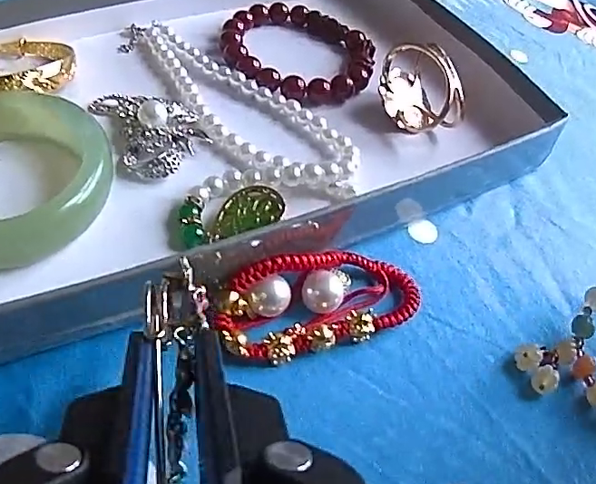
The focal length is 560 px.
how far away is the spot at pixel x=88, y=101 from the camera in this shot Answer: Around 23 cm
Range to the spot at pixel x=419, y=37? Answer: Around 30 cm
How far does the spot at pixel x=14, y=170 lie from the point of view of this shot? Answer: Around 19 cm
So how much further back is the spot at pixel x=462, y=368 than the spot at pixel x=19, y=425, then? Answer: Around 4 cm
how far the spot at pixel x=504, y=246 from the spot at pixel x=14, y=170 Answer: Around 20 cm
